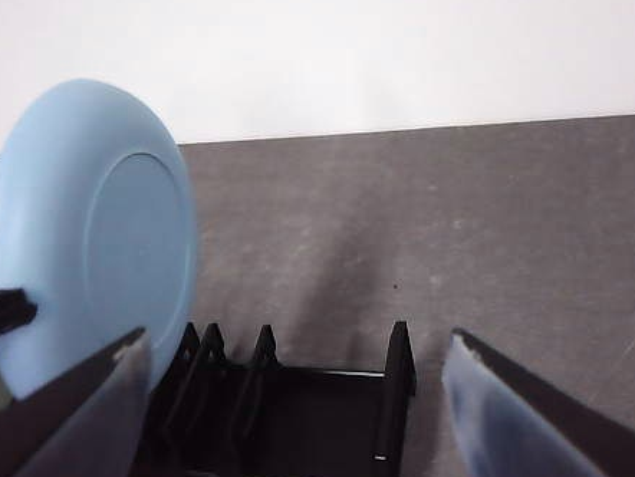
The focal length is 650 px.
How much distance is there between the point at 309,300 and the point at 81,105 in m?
0.354

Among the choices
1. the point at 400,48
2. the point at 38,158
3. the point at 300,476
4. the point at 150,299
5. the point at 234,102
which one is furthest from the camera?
the point at 234,102

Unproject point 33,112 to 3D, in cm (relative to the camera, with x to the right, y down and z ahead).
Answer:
(-14.7, -6.5, 33.0)

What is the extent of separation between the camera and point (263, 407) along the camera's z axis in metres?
0.543

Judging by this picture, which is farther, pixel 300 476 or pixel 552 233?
pixel 552 233

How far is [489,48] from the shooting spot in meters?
0.771

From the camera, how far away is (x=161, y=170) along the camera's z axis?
1.316 feet

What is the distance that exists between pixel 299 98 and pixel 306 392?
0.441 meters

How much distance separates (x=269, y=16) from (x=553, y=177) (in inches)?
15.31

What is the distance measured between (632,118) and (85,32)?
2.297 ft

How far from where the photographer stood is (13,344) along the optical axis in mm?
317

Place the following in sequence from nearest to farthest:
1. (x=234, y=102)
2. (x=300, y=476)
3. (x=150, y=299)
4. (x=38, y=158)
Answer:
(x=38, y=158)
(x=150, y=299)
(x=300, y=476)
(x=234, y=102)

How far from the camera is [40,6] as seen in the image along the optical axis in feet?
2.769

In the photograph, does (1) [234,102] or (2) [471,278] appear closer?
(2) [471,278]

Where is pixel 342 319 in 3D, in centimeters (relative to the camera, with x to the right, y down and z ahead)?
(2.4, 7.7, 61.9)

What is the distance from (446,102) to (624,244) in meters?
0.300

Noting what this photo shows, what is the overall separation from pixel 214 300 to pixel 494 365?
1.893ft

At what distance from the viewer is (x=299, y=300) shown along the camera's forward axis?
2.127 ft

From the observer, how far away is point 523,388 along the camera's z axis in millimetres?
105

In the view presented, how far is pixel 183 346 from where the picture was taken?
1.736 feet

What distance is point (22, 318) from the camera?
30.9 centimetres

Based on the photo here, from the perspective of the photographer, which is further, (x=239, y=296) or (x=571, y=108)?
(x=571, y=108)

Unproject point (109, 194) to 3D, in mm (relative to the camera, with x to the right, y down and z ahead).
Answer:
(-115, -24, 355)
